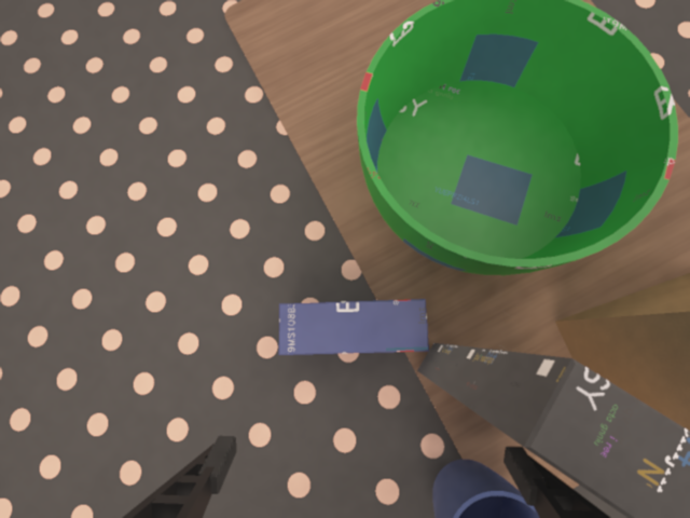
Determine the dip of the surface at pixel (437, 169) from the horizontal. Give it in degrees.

0

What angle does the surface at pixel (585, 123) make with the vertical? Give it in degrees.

15

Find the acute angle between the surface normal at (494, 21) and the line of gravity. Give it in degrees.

87

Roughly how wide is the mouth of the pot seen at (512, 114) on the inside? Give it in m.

0.165

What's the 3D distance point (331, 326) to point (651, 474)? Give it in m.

0.165

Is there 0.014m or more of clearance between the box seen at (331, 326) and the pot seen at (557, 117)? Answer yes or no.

yes

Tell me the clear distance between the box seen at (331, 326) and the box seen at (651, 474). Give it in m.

0.004

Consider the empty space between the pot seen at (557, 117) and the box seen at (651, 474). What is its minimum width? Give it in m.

0.044

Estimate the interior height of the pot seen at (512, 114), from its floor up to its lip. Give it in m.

0.067

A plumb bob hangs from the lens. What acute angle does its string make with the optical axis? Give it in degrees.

12

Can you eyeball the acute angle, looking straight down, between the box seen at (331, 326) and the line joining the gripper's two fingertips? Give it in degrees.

4

